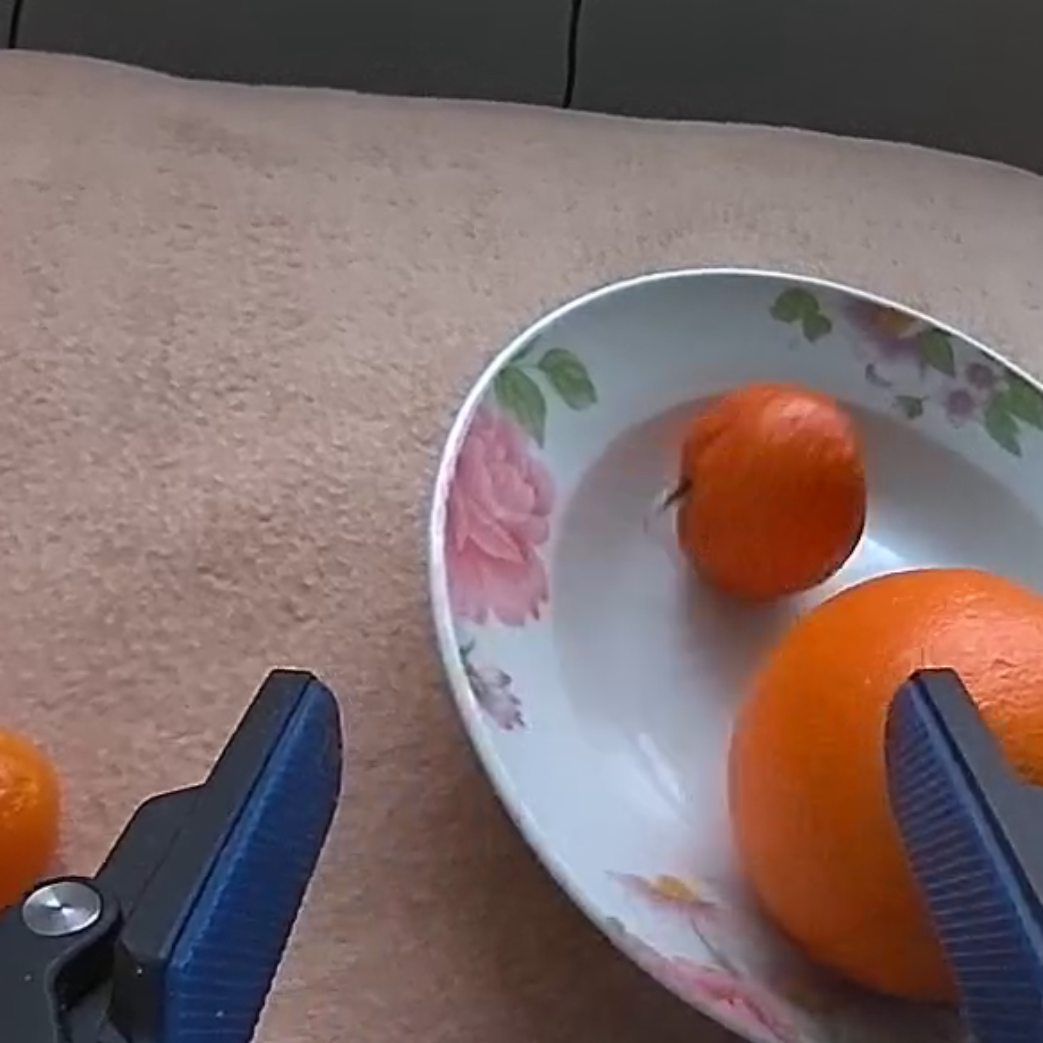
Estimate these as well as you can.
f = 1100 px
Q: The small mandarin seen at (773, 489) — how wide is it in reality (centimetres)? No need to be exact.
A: approximately 4 cm
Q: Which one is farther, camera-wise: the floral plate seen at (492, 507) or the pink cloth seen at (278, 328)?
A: the pink cloth
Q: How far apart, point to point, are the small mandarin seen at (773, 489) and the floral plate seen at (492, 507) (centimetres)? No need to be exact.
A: approximately 5 cm
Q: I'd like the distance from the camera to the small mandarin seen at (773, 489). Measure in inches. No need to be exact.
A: approximately 8 in
